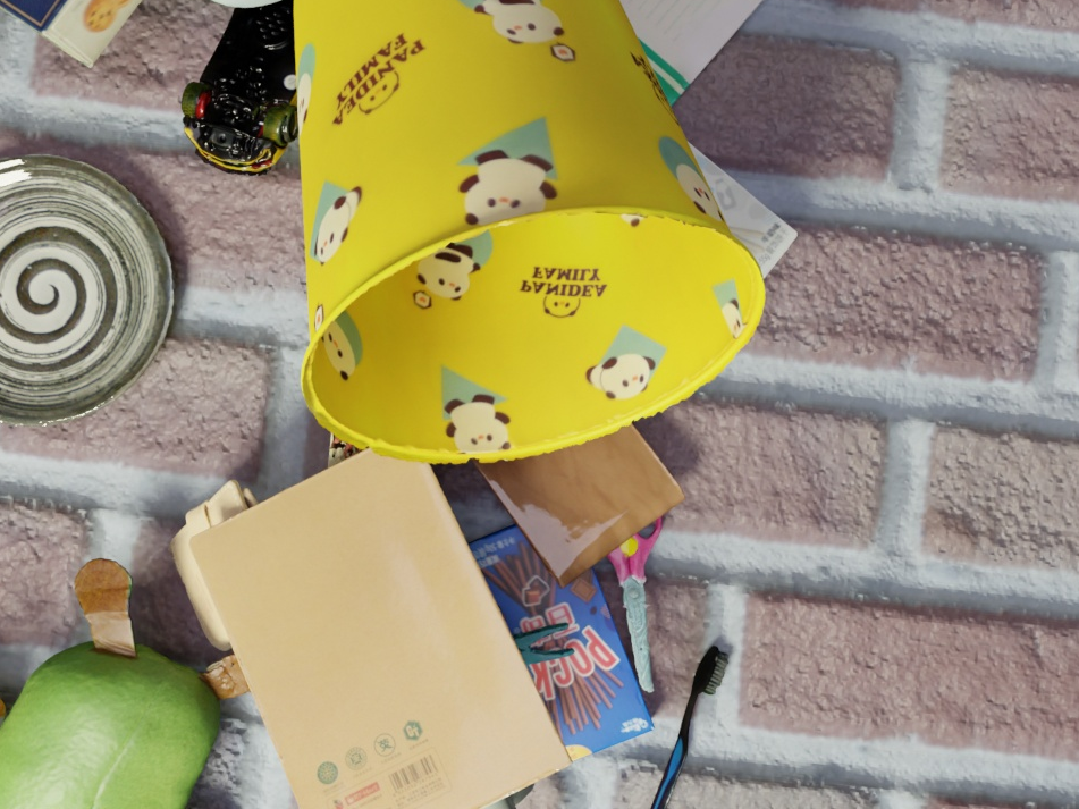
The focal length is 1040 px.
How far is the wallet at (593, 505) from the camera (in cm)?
66.7
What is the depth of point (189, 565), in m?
0.637
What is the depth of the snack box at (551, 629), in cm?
68.1
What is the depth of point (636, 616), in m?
0.670
